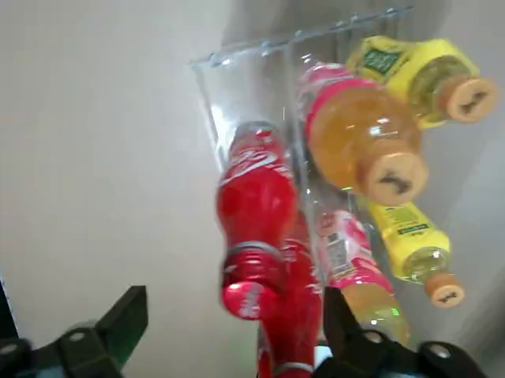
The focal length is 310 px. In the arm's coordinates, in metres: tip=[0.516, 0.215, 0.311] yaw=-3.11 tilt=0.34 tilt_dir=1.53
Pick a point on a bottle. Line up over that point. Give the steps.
Bottle: pixel (361, 134)
Going straight down, the gripper lands at: (256, 129)
Offset right in the image ≈ 0.065 m
Offset up in the image ≈ 0.069 m
Image right, in the arm's axes = (cos(yaw), sin(yaw)) = (cos(-3.11), sin(-3.11)) = (-1.000, -0.032)
Image up, in the arm's axes = (-sin(yaw), cos(yaw)) = (0.032, -1.000)
Move = offset right * image right + offset up * image up = 0.065 * (-1.000, -0.032) + 0.069 * (0.032, -1.000) = (-0.063, -0.071) m
New position = tip + move = (0.516, 0.215) + (-0.063, -0.071) = (0.453, 0.144) m
Distance to move = sqrt((-0.063)^2 + (-0.071)^2) = 0.095 m
Lined up before the move (within 0.02 m)? 0.095 >= 0.02, so no
